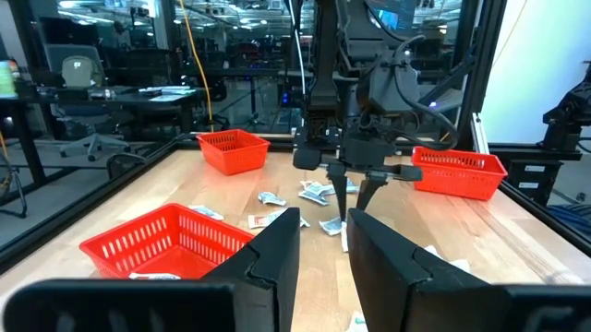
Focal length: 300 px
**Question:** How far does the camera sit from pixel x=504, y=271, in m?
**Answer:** 0.350m

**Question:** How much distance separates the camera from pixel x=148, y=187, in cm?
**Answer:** 55.5cm

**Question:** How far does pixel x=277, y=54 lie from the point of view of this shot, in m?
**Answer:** 3.361m

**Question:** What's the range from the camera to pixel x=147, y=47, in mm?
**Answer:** 3446mm

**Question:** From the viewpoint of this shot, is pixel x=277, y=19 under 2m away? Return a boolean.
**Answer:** false

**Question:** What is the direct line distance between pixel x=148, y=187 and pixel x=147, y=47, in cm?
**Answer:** 355.4cm

